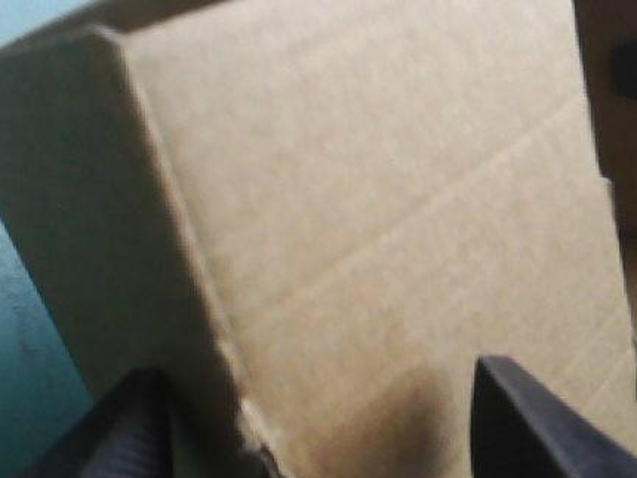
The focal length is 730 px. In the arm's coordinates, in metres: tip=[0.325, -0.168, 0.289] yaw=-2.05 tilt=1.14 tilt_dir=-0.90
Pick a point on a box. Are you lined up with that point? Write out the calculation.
Box: pixel (291, 175)
Spot straight below the gripper: (322, 416)
Gap right in the picture ~ -0.025 m
Gap up in the picture ~ 0.023 m
Picture right, in the arm's axes = (cos(yaw), sin(yaw)) = (cos(-2.05), sin(-2.05)) = (-0.461, -0.887)
Picture up, in the arm's axes = (-sin(yaw), cos(yaw)) = (0.887, -0.461)
Move = gap right * picture right + gap up * picture up = -0.025 * (-0.461, -0.887) + 0.023 * (0.887, -0.461) = (0.032, 0.012) m
Goal = tip + move = (0.325, -0.168) + (0.032, 0.012) = (0.357, -0.156) m
Length of the move = sqrt(0.032**2 + 0.012**2) = 0.034 m
Lined up (within 0.02 m)? 0.034 >= 0.02, so no
